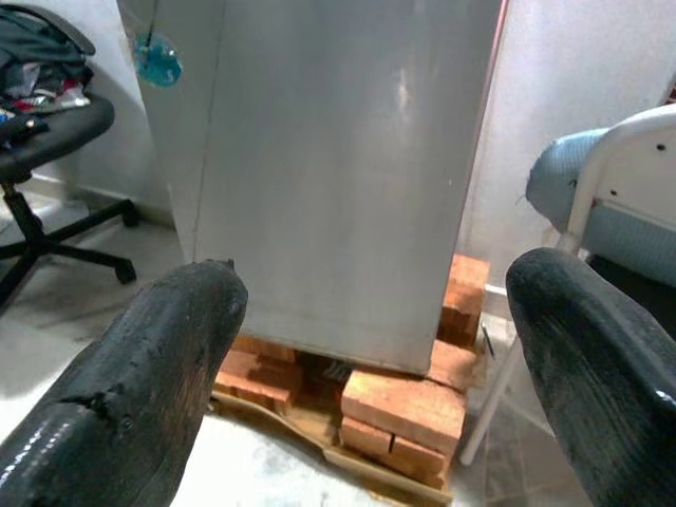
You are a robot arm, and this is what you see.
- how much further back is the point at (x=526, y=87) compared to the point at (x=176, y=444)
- Something like 0.768m.
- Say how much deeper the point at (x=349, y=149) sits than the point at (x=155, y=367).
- That's about 0.472m.
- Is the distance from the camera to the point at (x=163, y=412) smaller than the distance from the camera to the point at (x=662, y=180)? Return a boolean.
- true
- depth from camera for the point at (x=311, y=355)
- Maybe 1.009m.
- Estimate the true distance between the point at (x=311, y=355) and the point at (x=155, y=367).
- Close to 0.978m.
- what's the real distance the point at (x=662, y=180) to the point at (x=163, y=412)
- Roughly 0.539m in a straight line.
